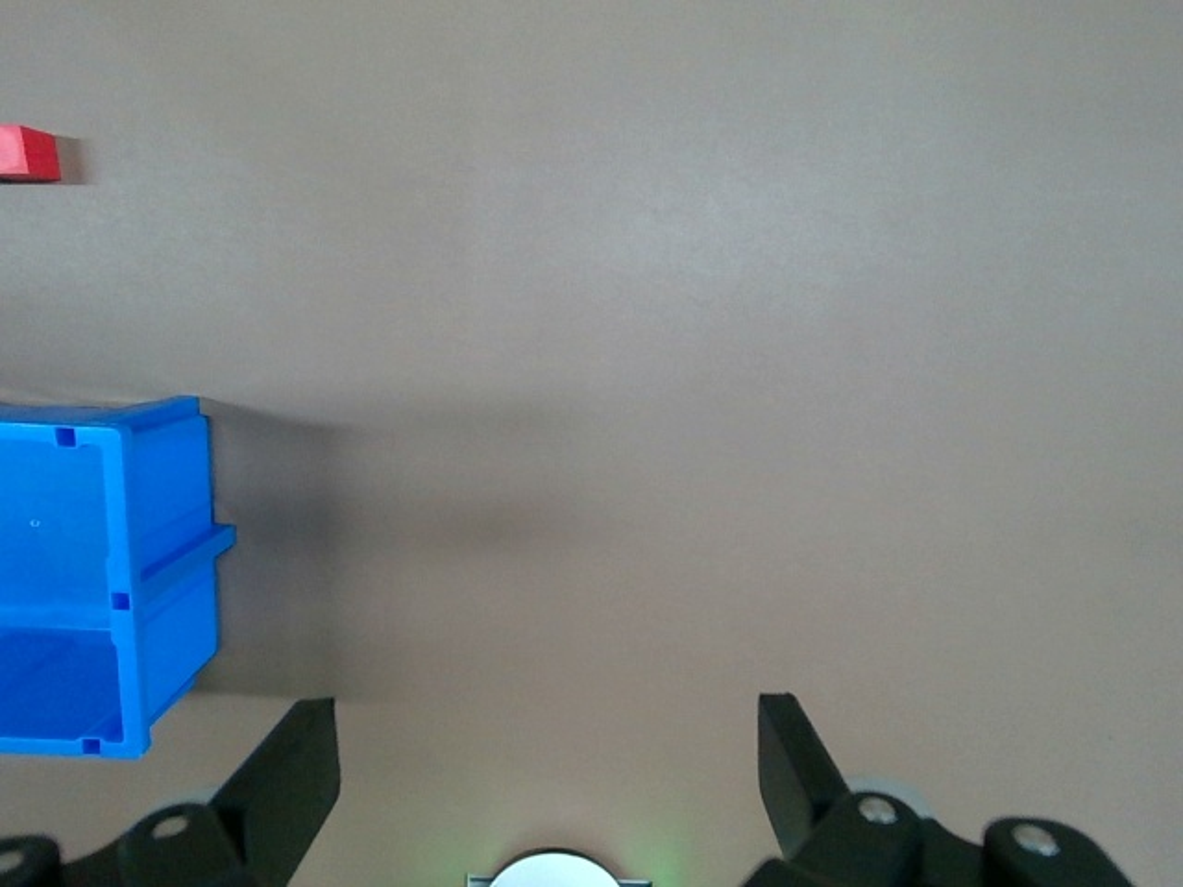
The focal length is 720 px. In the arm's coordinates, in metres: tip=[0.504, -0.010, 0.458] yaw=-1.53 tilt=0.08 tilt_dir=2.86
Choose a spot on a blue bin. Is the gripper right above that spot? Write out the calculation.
Blue bin: pixel (113, 540)
Where the gripper would land: (590, 414)
Error right in the image ≈ -0.322 m
Error up in the image ≈ -0.060 m
Image right, in the arm's axes = (cos(yaw), sin(yaw)) = (cos(-1.53), sin(-1.53)) = (0.041, -0.999)
Image up, in the arm's axes = (-sin(yaw), cos(yaw)) = (0.999, 0.041)
Move = error right * image right + error up * image up = -0.322 * (0.041, -0.999) + (-0.060) * (0.999, 0.041) = (-0.073, 0.319) m
Goal = tip + move = (0.504, -0.010) + (-0.073, 0.319) = (0.431, 0.309) m
Length of the move = sqrt((-0.073)^2 + 0.319^2) = 0.327 m
Lined up (within 0.02 m)? 0.327 >= 0.02, so no
